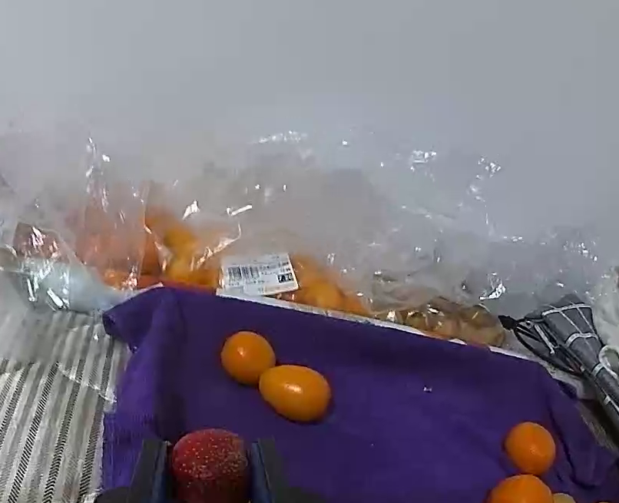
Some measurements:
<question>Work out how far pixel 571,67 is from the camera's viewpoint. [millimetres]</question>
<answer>Approx. 460 millimetres.</answer>
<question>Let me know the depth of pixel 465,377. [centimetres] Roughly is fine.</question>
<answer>Approx. 36 centimetres.</answer>
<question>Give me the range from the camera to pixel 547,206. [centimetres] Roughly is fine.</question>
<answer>Approx. 53 centimetres.</answer>
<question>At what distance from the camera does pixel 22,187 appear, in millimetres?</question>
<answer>Approx. 300 millimetres.</answer>
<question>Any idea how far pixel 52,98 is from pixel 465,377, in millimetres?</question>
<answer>Approx. 422 millimetres.</answer>
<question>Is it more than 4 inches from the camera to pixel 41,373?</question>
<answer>Yes.</answer>
